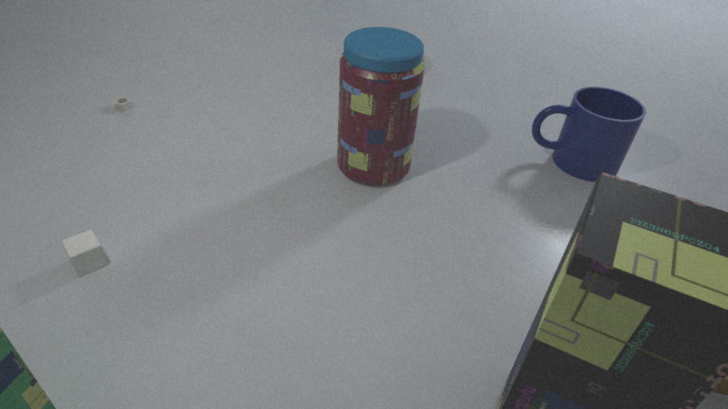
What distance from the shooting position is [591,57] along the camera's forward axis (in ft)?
2.852

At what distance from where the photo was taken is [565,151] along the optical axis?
596 mm

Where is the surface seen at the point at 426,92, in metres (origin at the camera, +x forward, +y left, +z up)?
(0.738, -0.092, 0.163)

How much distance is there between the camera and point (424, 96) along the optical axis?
72.8 centimetres

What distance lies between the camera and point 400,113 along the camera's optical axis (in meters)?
0.505

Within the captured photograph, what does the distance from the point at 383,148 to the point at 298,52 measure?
1.206 ft

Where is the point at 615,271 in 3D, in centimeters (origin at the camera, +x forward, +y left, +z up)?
(21.5, -10.7, -2.8)

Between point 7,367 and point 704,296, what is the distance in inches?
13.68

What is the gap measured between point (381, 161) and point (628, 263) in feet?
1.120

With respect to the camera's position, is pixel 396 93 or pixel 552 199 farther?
pixel 552 199

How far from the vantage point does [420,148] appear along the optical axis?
24.68 inches

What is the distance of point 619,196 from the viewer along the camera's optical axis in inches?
9.93

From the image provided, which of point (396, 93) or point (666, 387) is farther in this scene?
point (396, 93)

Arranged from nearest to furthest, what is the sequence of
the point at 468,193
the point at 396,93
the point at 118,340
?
the point at 118,340, the point at 396,93, the point at 468,193

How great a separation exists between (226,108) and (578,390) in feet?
1.808

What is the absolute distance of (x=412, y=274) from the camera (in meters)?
0.469

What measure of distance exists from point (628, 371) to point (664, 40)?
91.1 centimetres

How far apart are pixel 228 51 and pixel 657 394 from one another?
0.745m

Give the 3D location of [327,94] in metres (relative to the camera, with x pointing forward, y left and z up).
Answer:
(0.717, 0.052, 0.156)

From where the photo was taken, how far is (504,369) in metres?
0.399

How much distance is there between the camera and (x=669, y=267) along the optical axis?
8.53 inches

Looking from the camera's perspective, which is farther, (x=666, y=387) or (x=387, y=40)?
(x=387, y=40)

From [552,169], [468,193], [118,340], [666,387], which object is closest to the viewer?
[666,387]
